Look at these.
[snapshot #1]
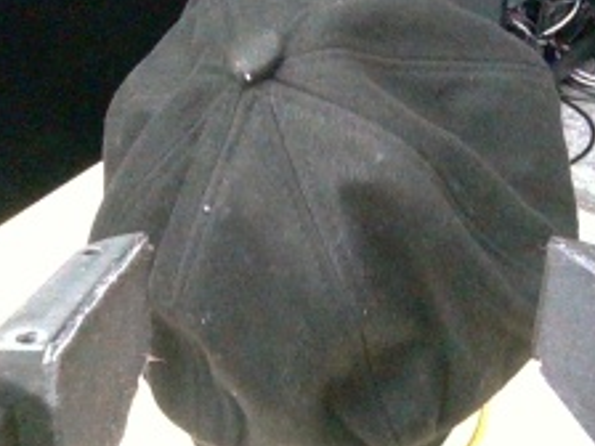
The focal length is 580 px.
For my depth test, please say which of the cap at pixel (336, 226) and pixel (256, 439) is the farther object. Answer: pixel (256, 439)
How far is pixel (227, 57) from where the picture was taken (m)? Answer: 0.199 metres
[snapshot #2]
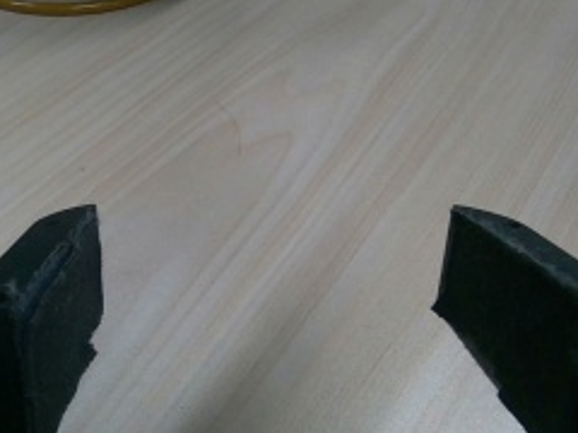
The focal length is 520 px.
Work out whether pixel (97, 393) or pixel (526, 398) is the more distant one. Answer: pixel (97, 393)
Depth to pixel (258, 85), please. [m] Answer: 0.228 metres
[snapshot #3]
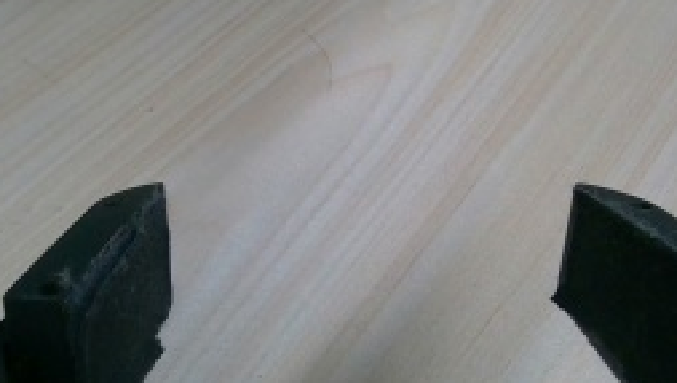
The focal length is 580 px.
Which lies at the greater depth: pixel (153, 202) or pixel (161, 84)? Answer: pixel (161, 84)
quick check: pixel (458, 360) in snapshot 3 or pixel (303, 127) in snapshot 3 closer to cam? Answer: pixel (458, 360) in snapshot 3
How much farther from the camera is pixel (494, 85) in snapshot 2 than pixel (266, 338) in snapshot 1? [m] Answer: 0.057 metres
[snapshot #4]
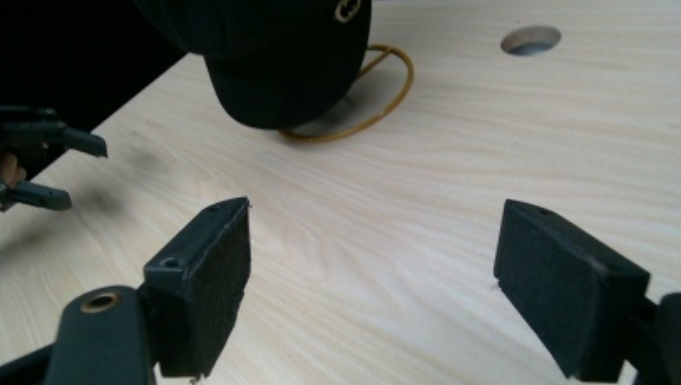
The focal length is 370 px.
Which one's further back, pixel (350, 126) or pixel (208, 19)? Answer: pixel (350, 126)
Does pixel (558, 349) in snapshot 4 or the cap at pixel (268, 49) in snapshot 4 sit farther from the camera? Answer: the cap at pixel (268, 49) in snapshot 4
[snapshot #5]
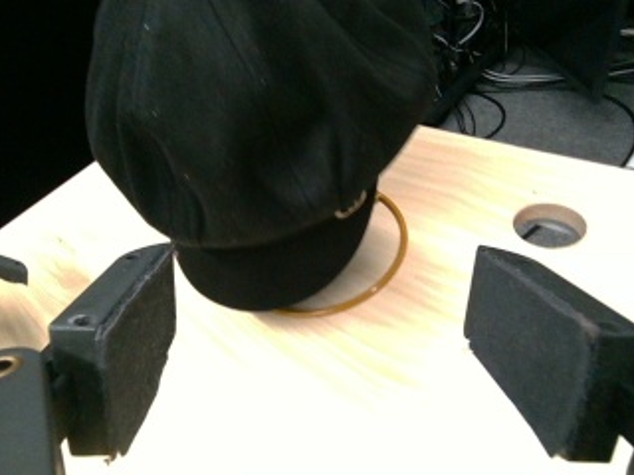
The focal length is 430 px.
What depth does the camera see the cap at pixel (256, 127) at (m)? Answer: 0.199 metres
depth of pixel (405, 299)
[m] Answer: 0.334 metres
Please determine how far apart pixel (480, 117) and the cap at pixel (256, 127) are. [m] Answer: 1.507 metres
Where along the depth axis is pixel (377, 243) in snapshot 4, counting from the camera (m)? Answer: 0.253 metres
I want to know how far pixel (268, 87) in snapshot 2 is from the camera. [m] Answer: 0.228 metres
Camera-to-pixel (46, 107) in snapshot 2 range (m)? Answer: 0.204 metres
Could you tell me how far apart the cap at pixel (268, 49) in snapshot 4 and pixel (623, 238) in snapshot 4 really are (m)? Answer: 0.254 metres
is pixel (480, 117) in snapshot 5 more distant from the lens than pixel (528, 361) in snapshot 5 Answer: yes
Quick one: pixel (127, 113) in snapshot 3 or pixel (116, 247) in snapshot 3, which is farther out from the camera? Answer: pixel (127, 113) in snapshot 3
